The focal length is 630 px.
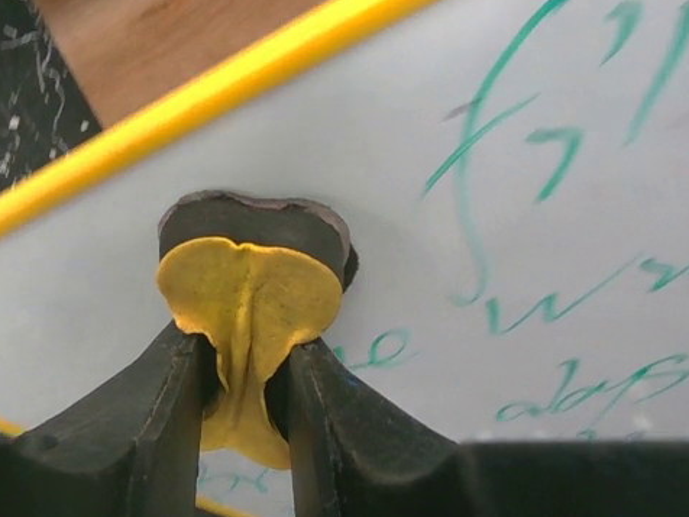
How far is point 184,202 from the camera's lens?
0.391 ft

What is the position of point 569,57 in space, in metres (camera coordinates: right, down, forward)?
(0.035, -0.032, 0.105)

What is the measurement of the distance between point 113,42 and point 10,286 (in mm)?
289

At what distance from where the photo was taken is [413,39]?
98 millimetres

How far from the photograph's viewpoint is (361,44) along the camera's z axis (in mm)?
97

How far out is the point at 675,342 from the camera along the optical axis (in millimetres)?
187

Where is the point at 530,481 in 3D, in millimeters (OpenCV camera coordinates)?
(10, 12, 34)

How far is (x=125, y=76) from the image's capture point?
37.3 cm

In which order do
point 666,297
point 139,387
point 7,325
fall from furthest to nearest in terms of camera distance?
point 666,297
point 7,325
point 139,387

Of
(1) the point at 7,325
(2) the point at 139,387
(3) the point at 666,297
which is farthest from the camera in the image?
(3) the point at 666,297

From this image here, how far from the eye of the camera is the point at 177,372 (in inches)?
4.07

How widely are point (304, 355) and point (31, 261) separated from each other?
0.210ft

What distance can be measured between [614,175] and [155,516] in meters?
0.104

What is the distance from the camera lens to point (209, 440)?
133 millimetres

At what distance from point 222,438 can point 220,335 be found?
25mm

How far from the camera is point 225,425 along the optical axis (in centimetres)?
13.1

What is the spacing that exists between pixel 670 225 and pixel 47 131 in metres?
0.357

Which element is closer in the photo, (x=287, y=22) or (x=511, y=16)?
(x=511, y=16)

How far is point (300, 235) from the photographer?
12.1cm

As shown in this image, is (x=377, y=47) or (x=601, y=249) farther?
(x=601, y=249)

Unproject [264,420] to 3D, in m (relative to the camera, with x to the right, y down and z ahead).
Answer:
(-0.017, 0.034, 0.131)

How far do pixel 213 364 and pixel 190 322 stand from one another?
0.40 inches

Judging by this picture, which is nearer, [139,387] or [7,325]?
[139,387]
